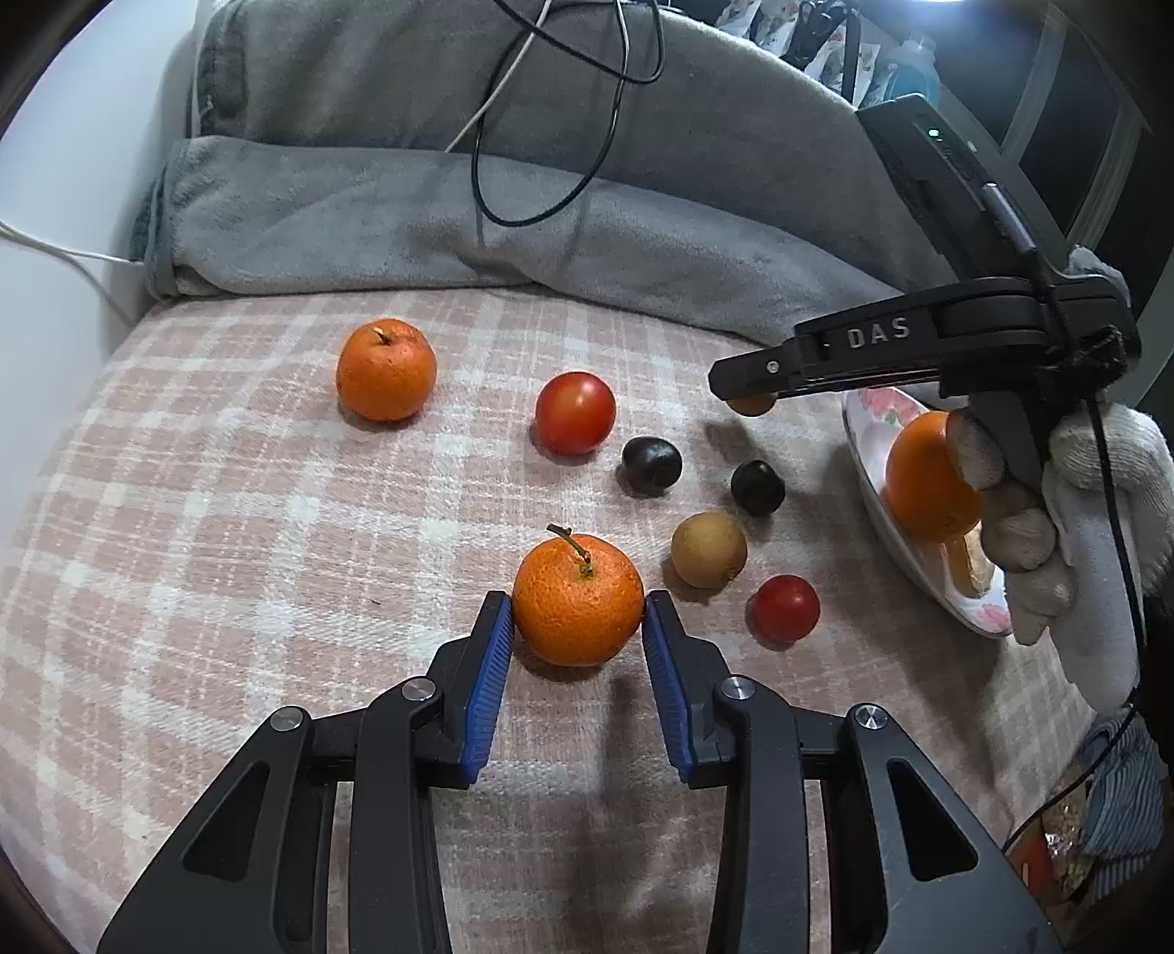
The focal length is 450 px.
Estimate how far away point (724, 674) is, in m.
0.083
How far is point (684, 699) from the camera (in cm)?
7.5
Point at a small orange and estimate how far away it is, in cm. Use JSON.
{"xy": [385, 376], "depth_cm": 14.8}
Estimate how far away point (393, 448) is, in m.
0.160
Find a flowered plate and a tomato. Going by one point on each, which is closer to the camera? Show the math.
Flowered plate: at (878, 412), depth ≈ 23.9 cm
Tomato: at (577, 405), depth ≈ 16.5 cm
Compare the depths: 16.5 < 23.9
Answer: tomato
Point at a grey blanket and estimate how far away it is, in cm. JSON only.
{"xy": [743, 160], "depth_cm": 22.7}
